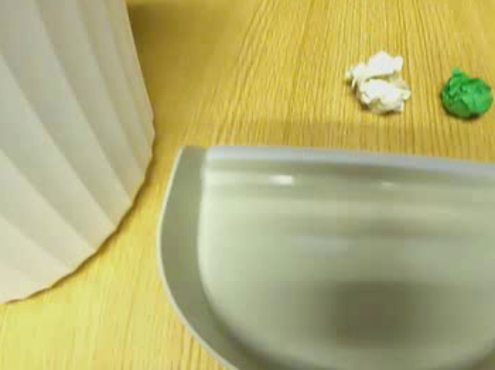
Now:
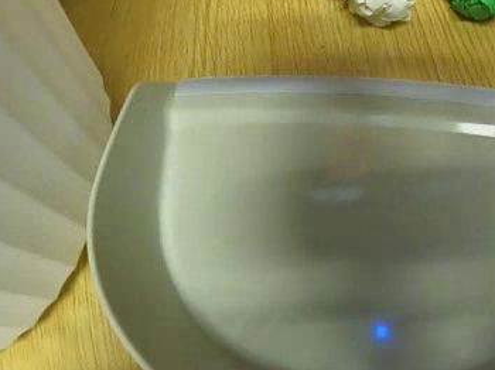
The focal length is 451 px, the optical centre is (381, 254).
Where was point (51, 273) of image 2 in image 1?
[75, 251]
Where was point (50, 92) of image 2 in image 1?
[112, 118]
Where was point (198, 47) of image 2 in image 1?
[232, 107]
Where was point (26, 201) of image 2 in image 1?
[75, 190]
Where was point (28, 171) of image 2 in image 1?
[83, 170]
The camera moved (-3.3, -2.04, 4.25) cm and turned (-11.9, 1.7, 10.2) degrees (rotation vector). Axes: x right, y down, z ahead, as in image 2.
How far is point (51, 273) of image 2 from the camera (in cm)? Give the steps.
In image 1: (75, 251)
Lens distortion: too large to triangulate
Depth ≈ 13.9 cm
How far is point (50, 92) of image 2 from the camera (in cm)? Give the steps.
In image 1: (112, 118)
Lens distortion: too large to triangulate
Depth ≈ 10.8 cm
